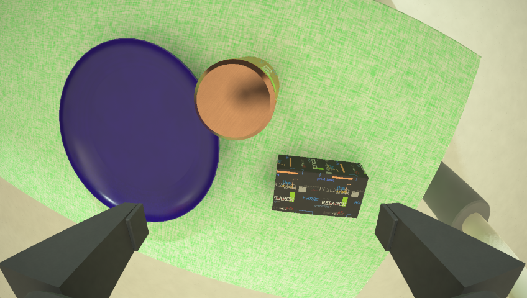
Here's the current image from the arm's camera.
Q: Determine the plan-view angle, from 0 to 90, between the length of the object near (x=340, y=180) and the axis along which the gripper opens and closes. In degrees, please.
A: 5°.
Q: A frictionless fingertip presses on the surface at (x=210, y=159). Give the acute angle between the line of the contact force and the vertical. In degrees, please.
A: 36°.
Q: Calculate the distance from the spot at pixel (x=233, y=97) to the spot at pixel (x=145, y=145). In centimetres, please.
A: 21.1 cm.
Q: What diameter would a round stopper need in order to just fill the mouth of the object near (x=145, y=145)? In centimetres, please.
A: 27.1 cm.
